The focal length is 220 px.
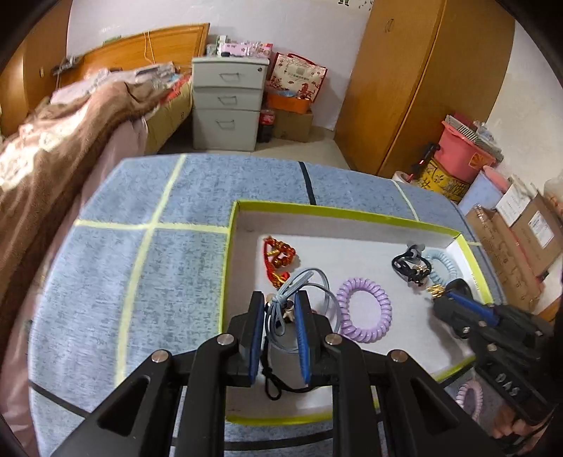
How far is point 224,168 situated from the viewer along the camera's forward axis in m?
0.237

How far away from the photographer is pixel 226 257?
12.8cm

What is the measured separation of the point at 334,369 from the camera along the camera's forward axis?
0.063 metres

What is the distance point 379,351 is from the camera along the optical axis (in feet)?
0.441

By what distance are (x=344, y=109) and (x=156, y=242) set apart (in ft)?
5.327

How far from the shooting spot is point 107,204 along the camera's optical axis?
6.87 inches

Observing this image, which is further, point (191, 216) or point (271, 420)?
point (191, 216)

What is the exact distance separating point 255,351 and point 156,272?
11.3cm

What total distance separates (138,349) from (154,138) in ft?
2.750

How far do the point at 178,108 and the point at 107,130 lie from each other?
570mm

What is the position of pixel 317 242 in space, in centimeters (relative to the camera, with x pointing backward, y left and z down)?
(-19.0, -3.5, 0.1)

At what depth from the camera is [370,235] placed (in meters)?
0.198

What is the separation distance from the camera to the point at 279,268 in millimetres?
166

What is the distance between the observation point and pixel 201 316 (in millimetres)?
133

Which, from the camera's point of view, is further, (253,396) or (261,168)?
(261,168)

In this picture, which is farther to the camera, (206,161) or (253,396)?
(206,161)

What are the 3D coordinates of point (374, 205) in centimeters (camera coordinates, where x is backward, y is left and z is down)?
(-24.3, -11.8, -4.5)
